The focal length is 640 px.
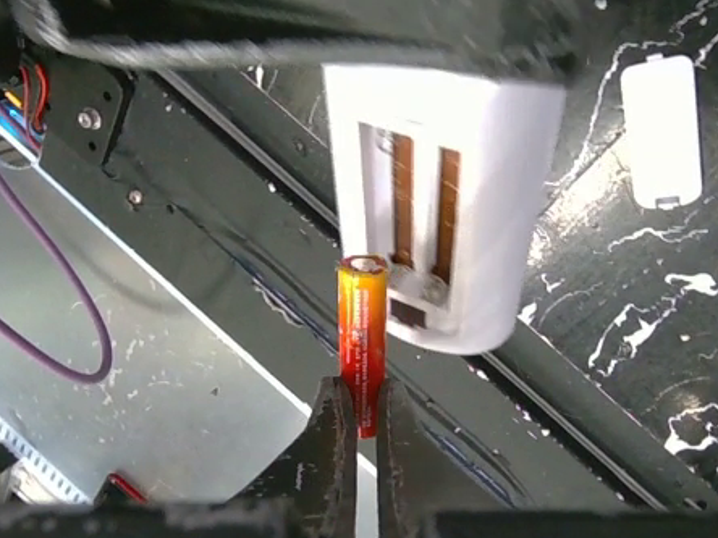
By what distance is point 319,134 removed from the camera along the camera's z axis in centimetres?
34.9

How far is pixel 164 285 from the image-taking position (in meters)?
0.454

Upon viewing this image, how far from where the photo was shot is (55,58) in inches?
15.90

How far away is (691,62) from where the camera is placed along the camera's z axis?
254 millimetres

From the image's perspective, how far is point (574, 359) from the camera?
0.333 meters

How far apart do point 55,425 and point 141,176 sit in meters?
0.335

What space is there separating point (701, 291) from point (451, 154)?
227mm

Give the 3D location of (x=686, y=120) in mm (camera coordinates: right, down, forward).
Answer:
(136, -62, 261)

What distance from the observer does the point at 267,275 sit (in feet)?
1.332

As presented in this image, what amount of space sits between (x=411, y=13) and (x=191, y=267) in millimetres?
367

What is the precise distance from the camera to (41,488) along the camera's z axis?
699 millimetres

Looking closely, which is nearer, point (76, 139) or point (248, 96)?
point (248, 96)

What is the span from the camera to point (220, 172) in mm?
389

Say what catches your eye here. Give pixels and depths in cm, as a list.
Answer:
- remote (498, 183): 11.3 cm
- orange battery (363, 320): 12.6 cm

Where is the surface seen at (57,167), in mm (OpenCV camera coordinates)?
(-210, -70, 450)

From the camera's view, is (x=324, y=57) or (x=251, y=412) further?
(x=251, y=412)

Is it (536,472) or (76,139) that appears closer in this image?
(536,472)

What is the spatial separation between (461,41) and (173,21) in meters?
0.047
